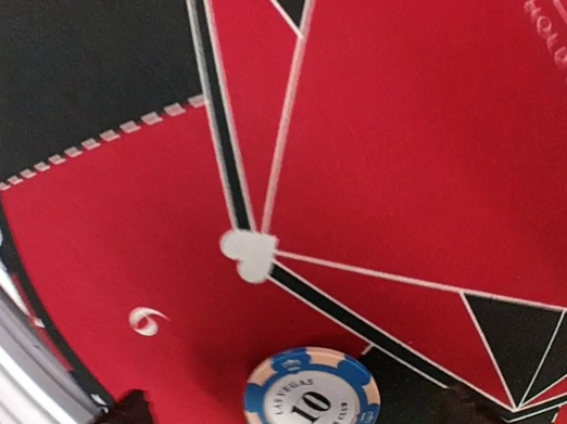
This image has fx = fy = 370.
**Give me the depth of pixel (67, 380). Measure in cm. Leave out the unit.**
13.1

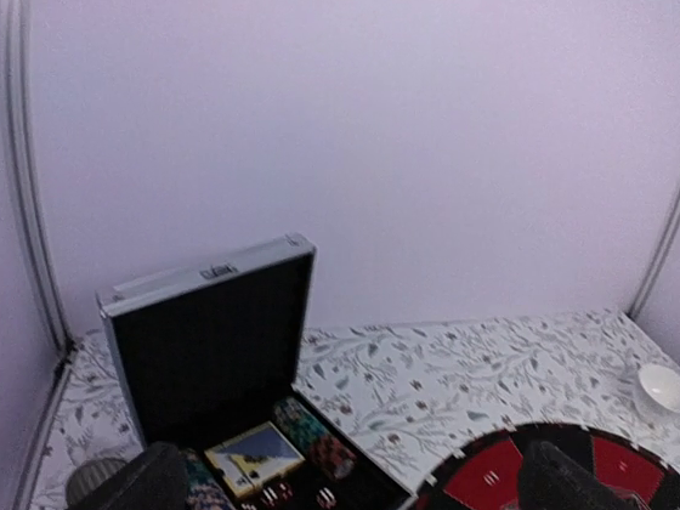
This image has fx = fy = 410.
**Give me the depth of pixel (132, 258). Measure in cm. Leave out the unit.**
54.1

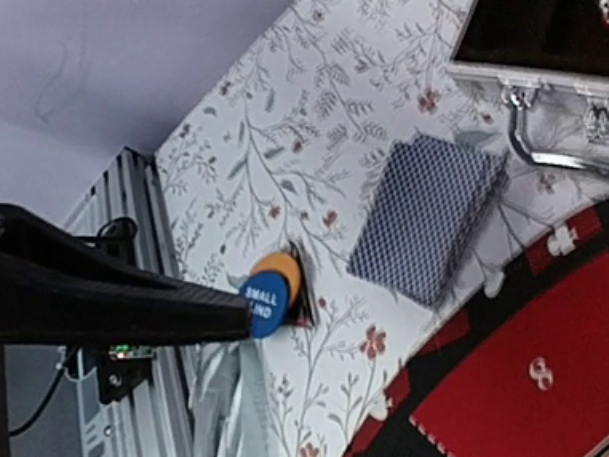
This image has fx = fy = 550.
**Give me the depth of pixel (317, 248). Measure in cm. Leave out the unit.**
37.1

